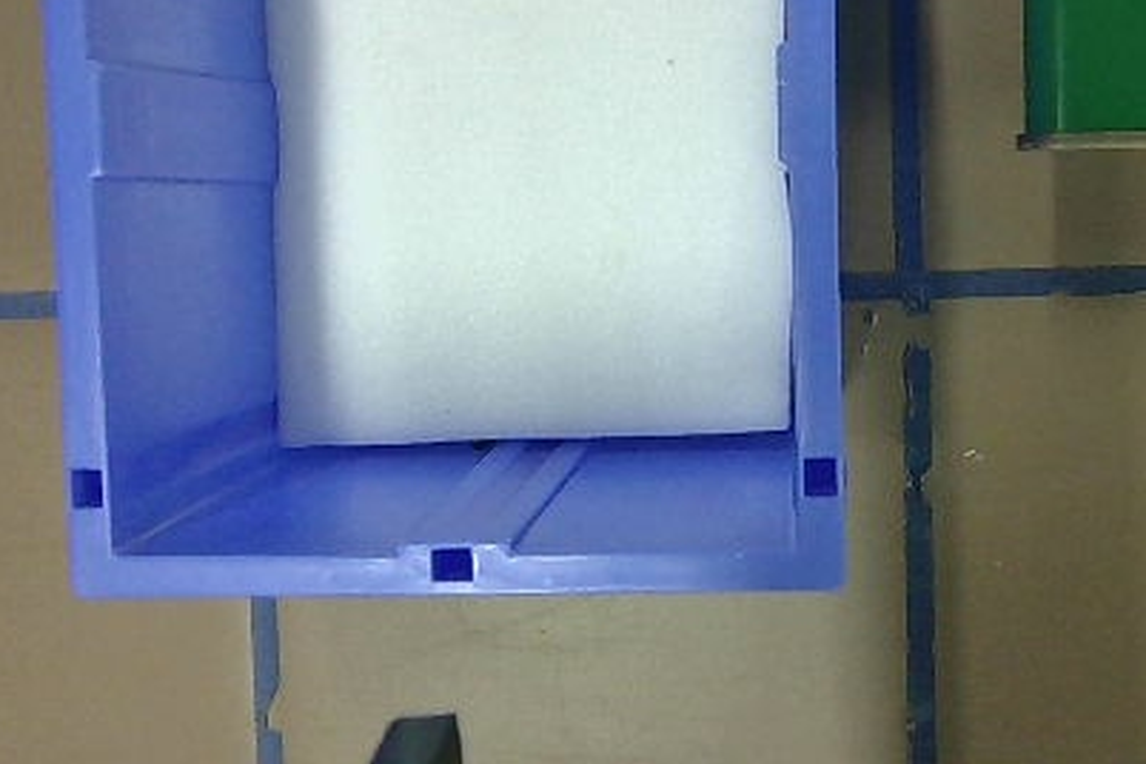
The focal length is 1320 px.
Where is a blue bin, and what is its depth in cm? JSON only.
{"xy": [192, 500], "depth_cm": 38.2}
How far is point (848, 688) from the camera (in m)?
0.475
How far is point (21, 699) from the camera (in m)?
0.490
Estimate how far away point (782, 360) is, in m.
0.435
